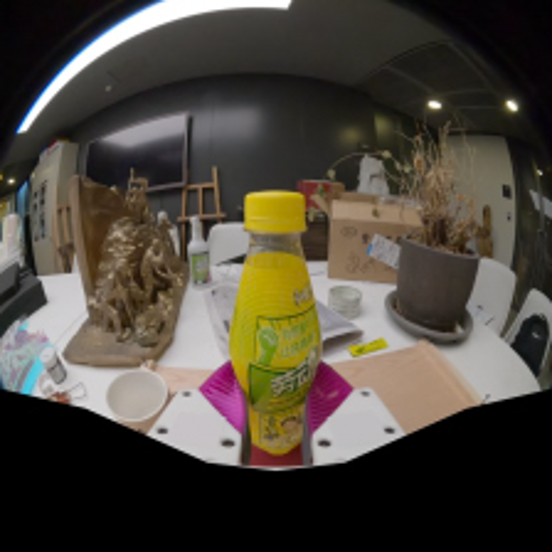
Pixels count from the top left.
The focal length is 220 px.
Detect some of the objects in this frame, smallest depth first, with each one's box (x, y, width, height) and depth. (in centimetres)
white cup: [106, 367, 62, 67], 19.9 cm
brown paper sheet: [333, 340, 148, 94], 27.6 cm
brown paper sheet: [155, 365, 57, 32], 30.5 cm
grey plant pot: [397, 239, 81, 94], 35.5 cm
bronze sculpture: [64, 172, 123, 195], 38.8 cm
yellow marker: [347, 338, 42, 19], 39.1 cm
grey plant saucer: [384, 291, 89, 54], 50.6 cm
white spray bottle: [187, 217, 25, 71], 62.3 cm
cardboard box: [328, 192, 93, 91], 66.0 cm
wooden easel: [177, 165, 50, 94], 209.4 cm

